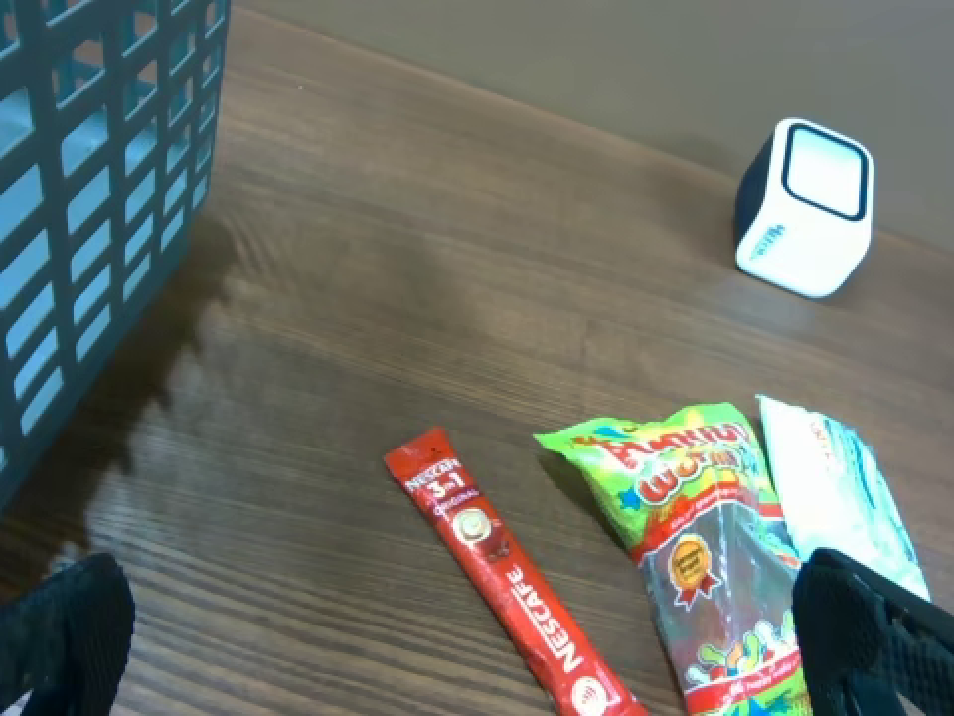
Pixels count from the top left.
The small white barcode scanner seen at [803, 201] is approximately 10.8 centimetres in width.
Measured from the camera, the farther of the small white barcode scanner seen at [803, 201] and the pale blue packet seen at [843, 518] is the small white barcode scanner.
